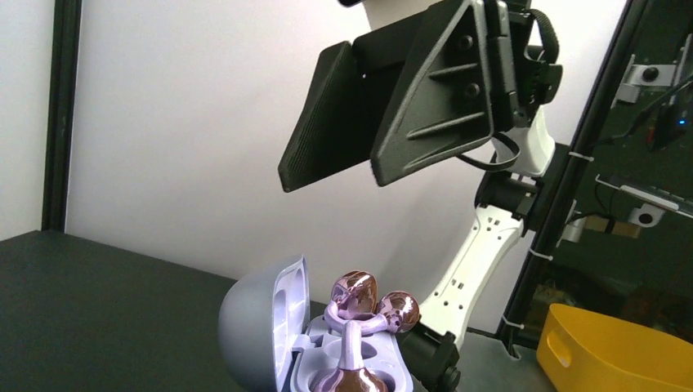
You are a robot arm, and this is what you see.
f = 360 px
Query: Work out how far the spot at pixel (163, 249) is from the camera's viewpoint. No need to be exact.
Result: In this image, the depth of the spot at pixel (163, 249) is roughly 76 centimeters.
Query: What is the Euclidean distance between the spot at pixel (431, 259) and the spot at pixel (389, 146)? No need to be exact.
Result: A straight line from the spot at pixel (431, 259) to the spot at pixel (389, 146) would be 64 centimeters long.
Query: Which of the spot at pixel (278, 105) and the spot at pixel (389, 146) is at the greater distance from the camera?
Result: Comparing the spot at pixel (278, 105) with the spot at pixel (389, 146), the object at greater depth is the spot at pixel (278, 105).
Query: what depth is the spot at pixel (547, 341) at
No need to be exact.
Result: The spot at pixel (547, 341) has a depth from the camera of 67 centimeters.
Query: What is the Euclidean distance between the spot at pixel (163, 249) and the spot at pixel (547, 341)? No need to be exact.
Result: Measured point to point, the spot at pixel (163, 249) and the spot at pixel (547, 341) are 79 centimeters apart.
Query: Tell me the distance from the viewpoint to the spot at pixel (263, 139). No need to be exact.
Result: The range from the camera to the spot at pixel (263, 139) is 70 centimeters.
